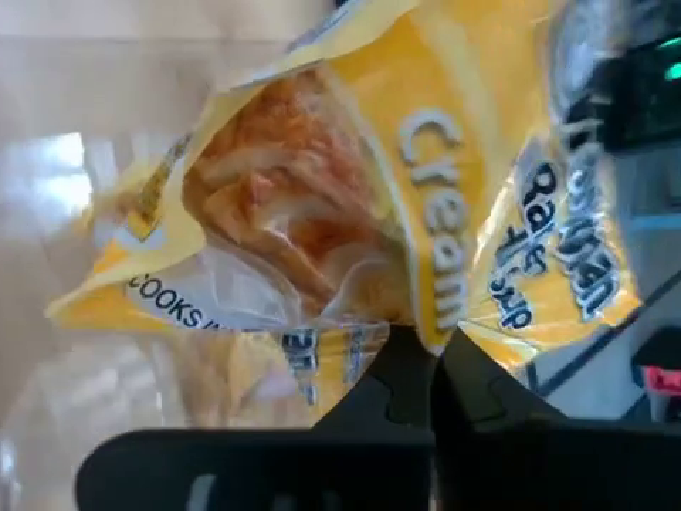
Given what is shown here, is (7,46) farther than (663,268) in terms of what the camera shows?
No

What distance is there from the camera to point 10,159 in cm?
20.2

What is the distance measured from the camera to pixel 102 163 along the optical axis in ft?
0.73

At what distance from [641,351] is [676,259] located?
59.2cm

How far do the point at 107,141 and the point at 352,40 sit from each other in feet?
0.61

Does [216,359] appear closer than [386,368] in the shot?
No

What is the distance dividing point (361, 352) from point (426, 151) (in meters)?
0.05

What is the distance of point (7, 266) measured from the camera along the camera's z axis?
0.20 meters

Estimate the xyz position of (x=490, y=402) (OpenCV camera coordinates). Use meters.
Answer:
(0.021, 0.021, 0.064)

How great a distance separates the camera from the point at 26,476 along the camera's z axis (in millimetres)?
201

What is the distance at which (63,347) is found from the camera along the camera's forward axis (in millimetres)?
211

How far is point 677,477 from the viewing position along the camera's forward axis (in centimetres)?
3.3

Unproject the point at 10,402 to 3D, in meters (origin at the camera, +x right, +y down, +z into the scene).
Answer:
(-0.137, 0.061, 0.199)

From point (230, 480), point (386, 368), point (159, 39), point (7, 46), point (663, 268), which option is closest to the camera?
point (230, 480)

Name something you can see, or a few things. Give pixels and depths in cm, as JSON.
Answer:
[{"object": "held yellow packet", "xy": [336, 213], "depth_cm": 9.2}]

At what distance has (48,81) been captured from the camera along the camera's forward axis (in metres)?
0.21

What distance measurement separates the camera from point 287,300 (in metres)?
0.10

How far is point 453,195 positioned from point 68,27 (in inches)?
8.53
